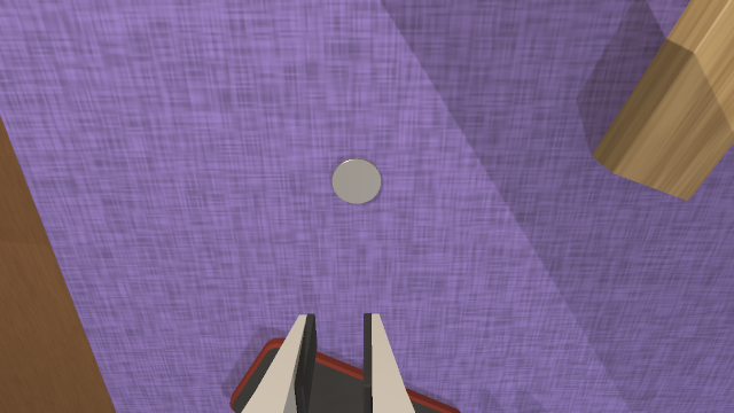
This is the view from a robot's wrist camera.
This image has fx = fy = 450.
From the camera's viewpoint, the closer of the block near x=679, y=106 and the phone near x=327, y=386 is the block.
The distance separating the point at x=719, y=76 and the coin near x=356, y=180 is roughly 16 centimeters.
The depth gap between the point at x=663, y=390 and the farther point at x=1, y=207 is 90 centimeters.
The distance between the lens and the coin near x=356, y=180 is 23 centimeters.
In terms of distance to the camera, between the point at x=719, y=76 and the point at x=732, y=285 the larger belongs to the point at x=732, y=285.
